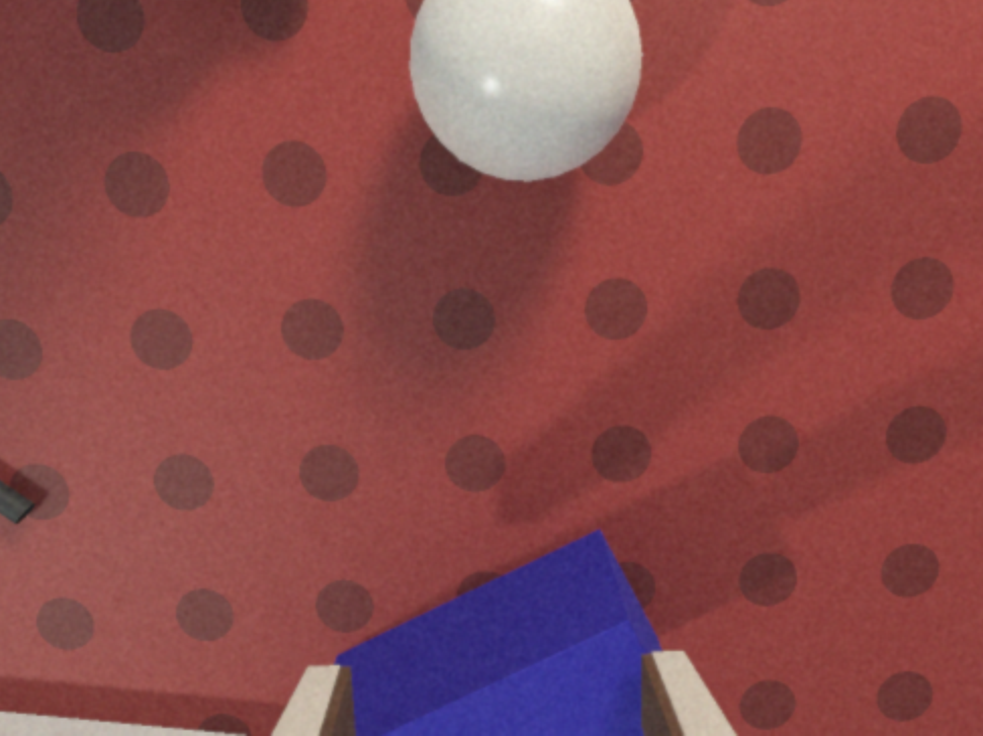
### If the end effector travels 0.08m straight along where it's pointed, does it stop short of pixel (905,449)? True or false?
False.

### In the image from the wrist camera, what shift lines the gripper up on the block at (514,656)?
Right 0.004m; up 0.002m.

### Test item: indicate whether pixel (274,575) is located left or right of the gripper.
Left.

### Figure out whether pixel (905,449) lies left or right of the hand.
Right.

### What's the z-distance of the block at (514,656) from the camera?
0.151m.

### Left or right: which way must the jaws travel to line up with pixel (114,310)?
Left.

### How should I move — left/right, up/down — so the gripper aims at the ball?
Right 0.004m; up 0.112m.

